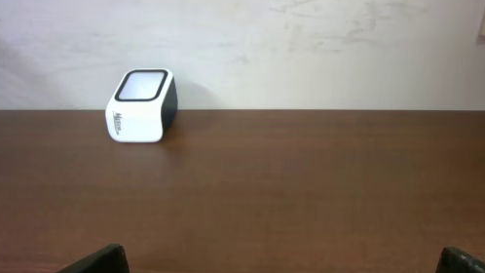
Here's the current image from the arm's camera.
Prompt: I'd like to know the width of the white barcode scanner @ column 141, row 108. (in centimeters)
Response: 11.2 centimeters.

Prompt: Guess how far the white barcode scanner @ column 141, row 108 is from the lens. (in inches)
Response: 19.5 inches.

